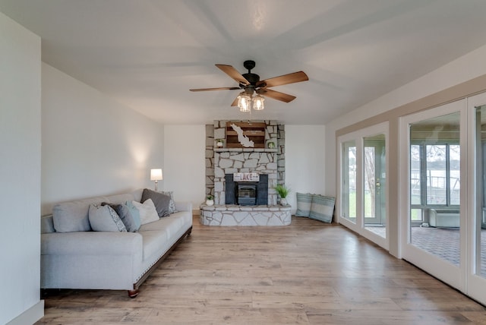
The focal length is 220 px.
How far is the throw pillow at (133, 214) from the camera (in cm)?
304.7
